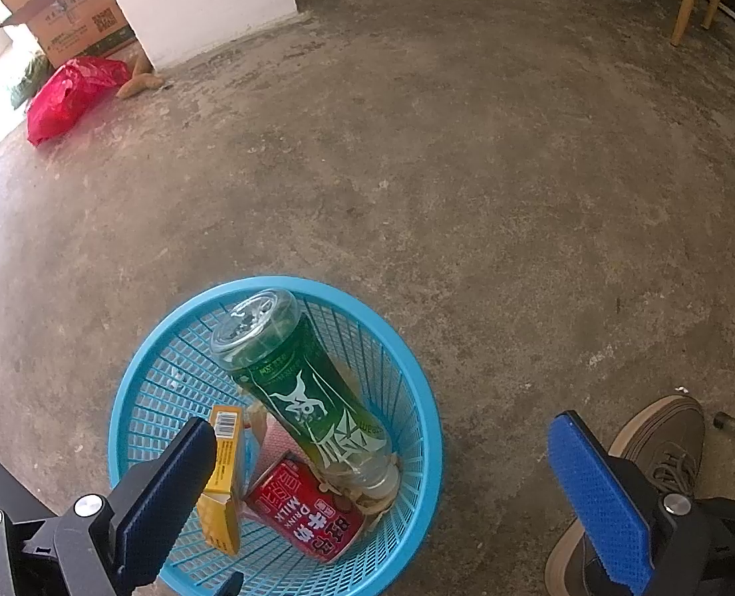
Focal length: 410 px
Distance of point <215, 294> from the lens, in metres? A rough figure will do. 0.31 metres
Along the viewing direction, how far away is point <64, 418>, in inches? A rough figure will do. 20 inches
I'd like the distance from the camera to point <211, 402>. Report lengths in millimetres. 382 millimetres
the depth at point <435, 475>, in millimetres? 234 millimetres
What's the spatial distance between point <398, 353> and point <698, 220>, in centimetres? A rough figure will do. 62 centimetres
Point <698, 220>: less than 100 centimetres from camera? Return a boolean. True
